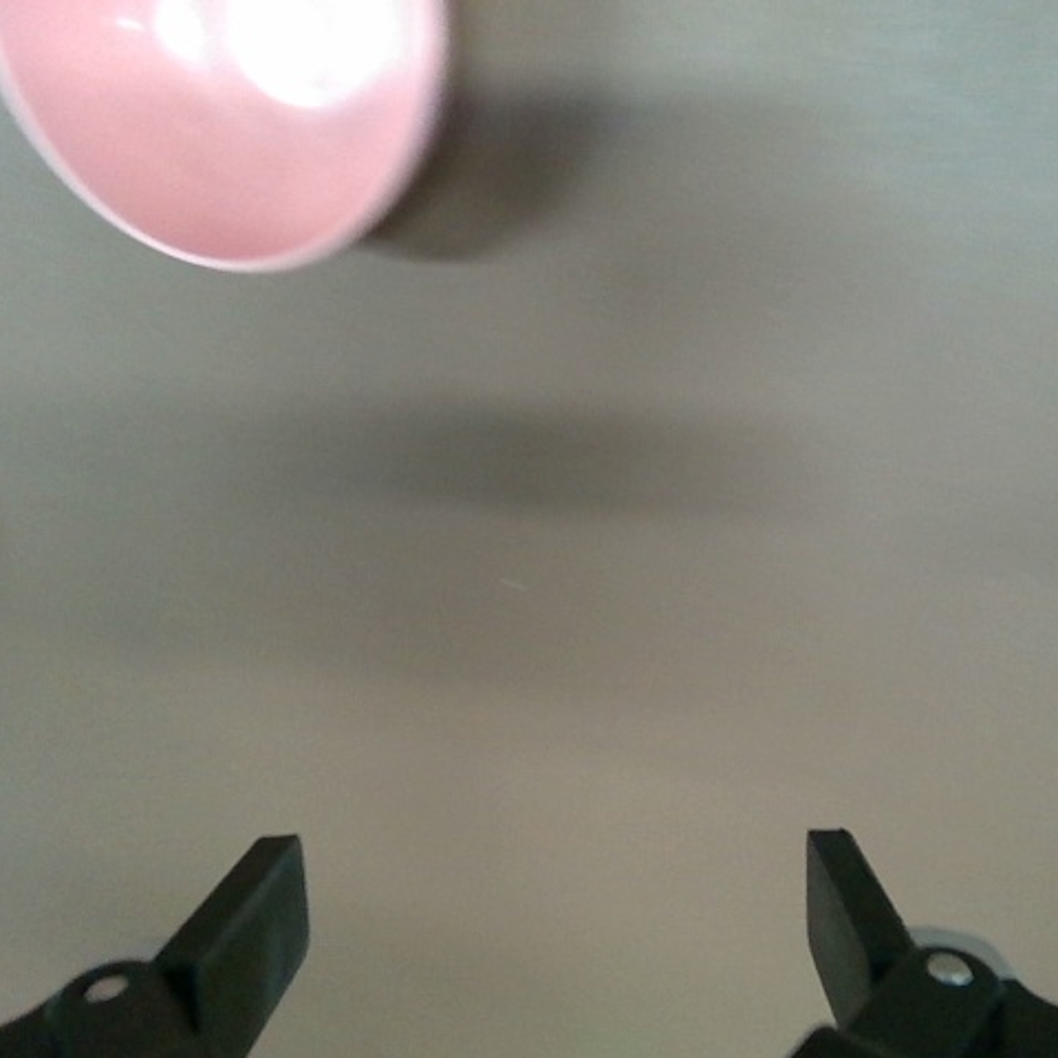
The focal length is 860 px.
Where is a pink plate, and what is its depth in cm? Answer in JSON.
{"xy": [245, 133], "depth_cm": 29.4}
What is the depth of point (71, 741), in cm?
45.3
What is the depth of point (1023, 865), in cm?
38.3
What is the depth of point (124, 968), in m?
0.107
